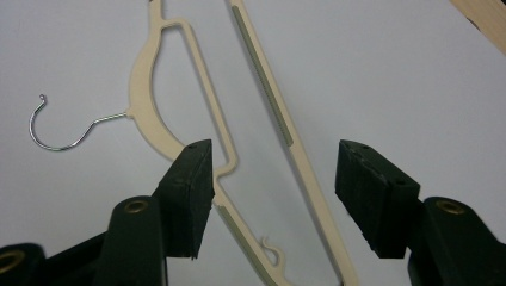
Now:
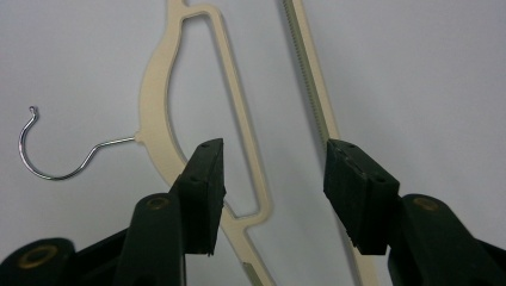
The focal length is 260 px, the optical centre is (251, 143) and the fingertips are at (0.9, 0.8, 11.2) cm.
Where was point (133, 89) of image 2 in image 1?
[123, 79]
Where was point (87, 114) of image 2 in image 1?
[86, 99]
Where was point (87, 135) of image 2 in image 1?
[86, 113]
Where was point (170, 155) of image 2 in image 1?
[155, 126]
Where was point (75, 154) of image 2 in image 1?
[76, 128]
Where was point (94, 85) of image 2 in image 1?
[92, 77]
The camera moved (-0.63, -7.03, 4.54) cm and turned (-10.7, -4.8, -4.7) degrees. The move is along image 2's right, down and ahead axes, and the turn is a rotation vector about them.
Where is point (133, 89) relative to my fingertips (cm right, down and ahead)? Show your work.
Match in image 1: (123, 79)
Lens distortion: small
Without the rotation = (123, 79) rotated by (10.7, 4.8, 4.7) degrees = (149, 18)
Disparity in y = 18 − 89 = -71 px
Pixels from centre = 18 − 143 = -125 px
Depth = (focal length × move down − pixels from centre × move ahead) ÷ disparity = (260 × (-7.03) − (-125) × 4.54) ÷ (-71) = (-1827.8 − (-567.5)) ÷ (-71) = -1260.3 ÷ (-71) = 17.8 cm
Right of the camera ≈ -8.2 cm
Down from the camera ≈ -3.7 cm
From the fingertips = (right, down, depth) − fingertips = (-8.2, -3.7, 17.8) − (0.9, 0.8, 11.2) = (-9.1, -4.5, 6.6) cm
If I closed now, would that point be between the fingertips? no
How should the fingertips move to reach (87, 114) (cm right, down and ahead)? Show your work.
Match in image 1: (86, 99)
Lens distortion: small
Without the rotation = (86, 99) rotated by (10.7, 4.8, 4.7) degrees = (113, 37)
Disparity in y = 37 − 114 = -77 px
Pixels from centre = 37 − 143 = -106 px
Depth = (focal length × move down − pixels from centre × move ahead) ÷ disparity = (260 × (-7.03) − (-106) × 4.54) ÷ (-77) = (-1827.8 − (-481.24)) ÷ (-77) = -1346.56 ÷ (-77) = 17.5 cm
Right of the camera ≈ -11.2 cm
Down from the camera ≈ -2.0 cm
From the fingertips = (right, down, depth) − fingertips = (-11.2, -2.0, 17.5) − (0.9, 0.8, 11.2) = (-12.1, -2.8, 6.3) cm
If I closed now, would that point be between the fingertips? no
